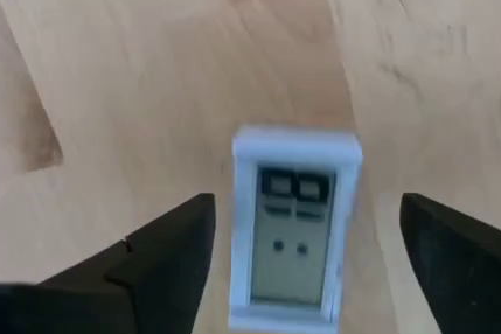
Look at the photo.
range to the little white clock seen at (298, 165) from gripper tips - 2.0 cm
